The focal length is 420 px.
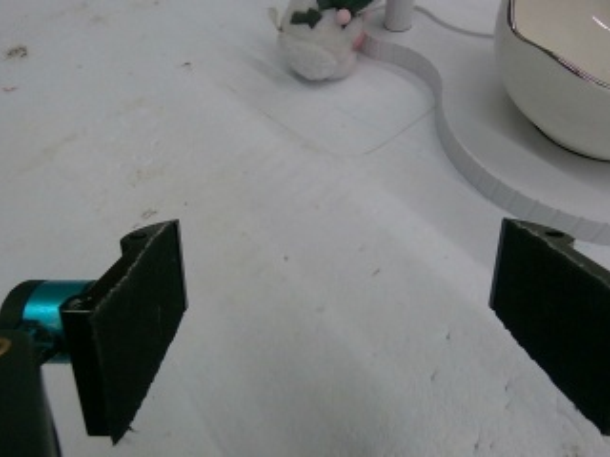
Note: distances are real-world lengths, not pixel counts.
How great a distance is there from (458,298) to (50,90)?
314 millimetres

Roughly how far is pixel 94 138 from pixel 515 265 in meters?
0.261

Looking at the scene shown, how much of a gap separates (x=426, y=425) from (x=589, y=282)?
10.5cm

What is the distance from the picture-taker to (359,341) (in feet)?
0.585

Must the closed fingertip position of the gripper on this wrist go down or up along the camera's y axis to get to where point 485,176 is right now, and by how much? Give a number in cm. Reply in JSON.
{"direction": "up", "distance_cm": 3.4}

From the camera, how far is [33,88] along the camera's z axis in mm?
306

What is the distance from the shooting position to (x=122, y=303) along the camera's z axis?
7.3 centimetres

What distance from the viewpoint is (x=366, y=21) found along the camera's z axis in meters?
0.312

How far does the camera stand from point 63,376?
173mm

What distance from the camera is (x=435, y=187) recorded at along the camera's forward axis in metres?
0.227

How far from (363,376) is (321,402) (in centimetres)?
2.0

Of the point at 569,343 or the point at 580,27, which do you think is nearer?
the point at 569,343

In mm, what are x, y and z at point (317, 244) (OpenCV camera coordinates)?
(6, 8, 209)

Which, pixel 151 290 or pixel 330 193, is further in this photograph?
pixel 330 193

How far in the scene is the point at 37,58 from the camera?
0.332 m

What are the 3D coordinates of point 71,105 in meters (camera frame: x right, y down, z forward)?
(-0.166, -0.087, 0.289)

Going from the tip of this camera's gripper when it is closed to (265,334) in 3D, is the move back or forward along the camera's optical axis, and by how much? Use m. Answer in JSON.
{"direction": "forward", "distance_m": 0.069}

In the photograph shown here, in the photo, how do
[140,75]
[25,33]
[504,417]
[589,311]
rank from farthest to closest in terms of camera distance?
[25,33] > [140,75] > [504,417] > [589,311]

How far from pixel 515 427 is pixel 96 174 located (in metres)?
0.248

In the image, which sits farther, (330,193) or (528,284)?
(330,193)

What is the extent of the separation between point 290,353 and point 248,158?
0.122 meters

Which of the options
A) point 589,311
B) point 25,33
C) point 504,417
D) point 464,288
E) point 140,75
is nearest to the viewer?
point 589,311

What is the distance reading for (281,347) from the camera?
0.178m

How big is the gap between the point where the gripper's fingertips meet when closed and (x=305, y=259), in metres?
0.092

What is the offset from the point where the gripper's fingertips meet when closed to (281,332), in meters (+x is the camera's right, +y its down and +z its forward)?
(-0.017, 0.039, 0.070)

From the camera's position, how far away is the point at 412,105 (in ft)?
0.884

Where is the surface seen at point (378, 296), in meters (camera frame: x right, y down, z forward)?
(0.033, 0.031, 0.191)
